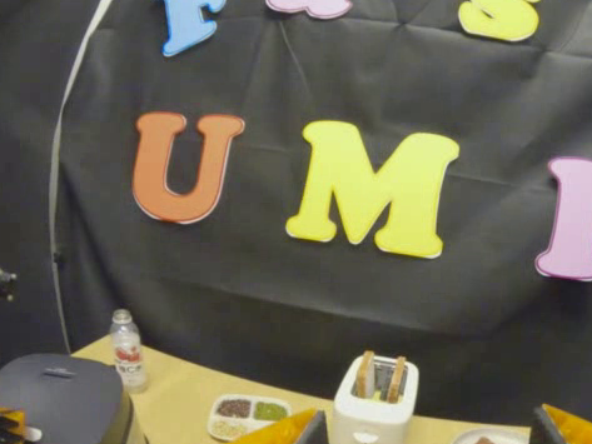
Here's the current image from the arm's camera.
A string stretched from point column 152, row 116 to point column 254, row 79 would measure 28.3 cm.
In this image, the depth of point column 213, row 333 is roughly 97.2 cm.
The estimated depth of point column 347, row 21 from the camera is 88.0 cm.
From the camera's viewpoint, the closer of point column 119, row 409 and point column 348, row 255 is point column 119, row 409.
The camera depth at point column 152, row 116 is 96.9 cm.
The 3D distance between point column 348, row 255 and point column 213, row 333 comes to 41.1 cm.
The range from the camera to point column 254, row 79 is 93.4 cm.
